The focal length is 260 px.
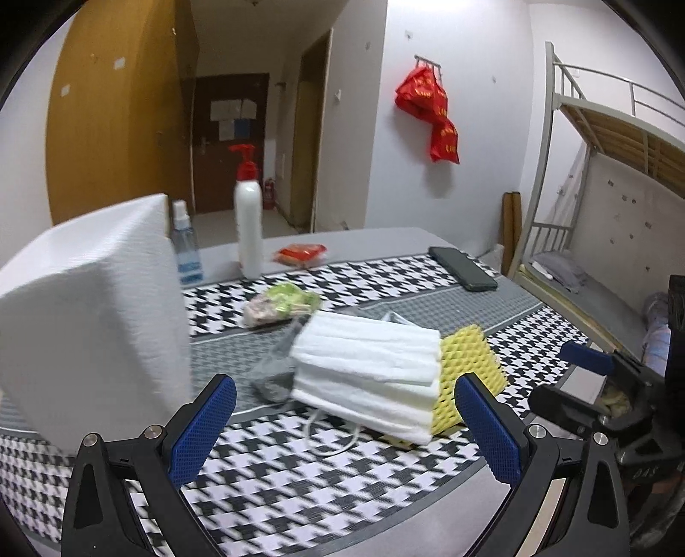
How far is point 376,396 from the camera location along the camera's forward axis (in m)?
0.20

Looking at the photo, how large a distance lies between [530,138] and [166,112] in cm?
310.1

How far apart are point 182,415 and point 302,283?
322 mm

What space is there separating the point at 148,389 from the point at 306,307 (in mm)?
211

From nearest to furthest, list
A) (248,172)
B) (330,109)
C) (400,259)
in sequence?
(248,172), (400,259), (330,109)

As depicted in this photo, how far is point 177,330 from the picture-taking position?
20.2 centimetres

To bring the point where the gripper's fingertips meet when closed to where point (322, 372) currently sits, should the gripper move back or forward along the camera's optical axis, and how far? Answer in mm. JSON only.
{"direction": "forward", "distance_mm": 72}

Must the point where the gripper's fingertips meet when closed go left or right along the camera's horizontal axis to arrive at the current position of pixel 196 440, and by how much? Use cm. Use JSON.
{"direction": "left", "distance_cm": 5.0}

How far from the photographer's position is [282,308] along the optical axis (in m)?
0.29

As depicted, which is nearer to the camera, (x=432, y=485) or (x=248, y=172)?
(x=432, y=485)

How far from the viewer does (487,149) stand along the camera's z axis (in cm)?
152.6

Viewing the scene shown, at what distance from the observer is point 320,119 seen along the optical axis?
1.78 m

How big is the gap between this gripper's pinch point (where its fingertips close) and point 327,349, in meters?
0.08

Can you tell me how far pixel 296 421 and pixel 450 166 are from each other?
177.2 cm

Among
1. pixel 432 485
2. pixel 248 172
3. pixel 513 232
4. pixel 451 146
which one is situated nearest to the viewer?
pixel 432 485

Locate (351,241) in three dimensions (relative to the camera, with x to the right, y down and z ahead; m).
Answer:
(0.014, -0.121, 0.553)

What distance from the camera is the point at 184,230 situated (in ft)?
1.08

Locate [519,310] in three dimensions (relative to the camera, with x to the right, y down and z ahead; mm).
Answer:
(297, 22, 378)

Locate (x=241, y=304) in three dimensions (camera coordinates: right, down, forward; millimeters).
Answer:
(-138, 9, 332)

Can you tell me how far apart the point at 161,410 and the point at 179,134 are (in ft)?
9.83

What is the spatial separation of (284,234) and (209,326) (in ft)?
8.38

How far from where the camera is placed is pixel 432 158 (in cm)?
135.2

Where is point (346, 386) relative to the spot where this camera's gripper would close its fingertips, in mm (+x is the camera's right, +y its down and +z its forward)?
(2, 35, 69)

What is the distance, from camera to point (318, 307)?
1.077ft

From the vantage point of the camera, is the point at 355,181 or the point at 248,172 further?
the point at 355,181

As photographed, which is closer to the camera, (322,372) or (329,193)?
(322,372)

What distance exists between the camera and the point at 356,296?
373 millimetres
